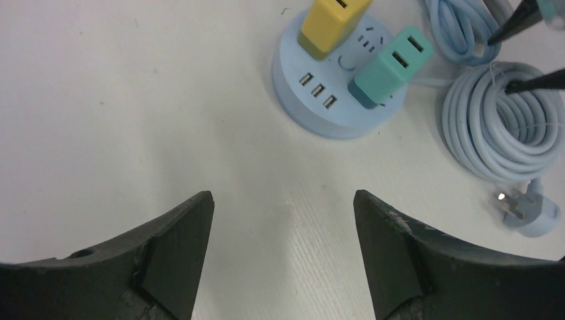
Q1. Panning which way, left or right, would bring the teal plug @ <389, 71> through the centre of the view before it exits?
A) left B) right
A1. B

Q2. Taking the top-left corner as the origin, which would have the maximum y pixel coordinate, the yellow plug @ <334, 16> or the teal plug @ <389, 71>?
A) the yellow plug B) the teal plug
A2. B

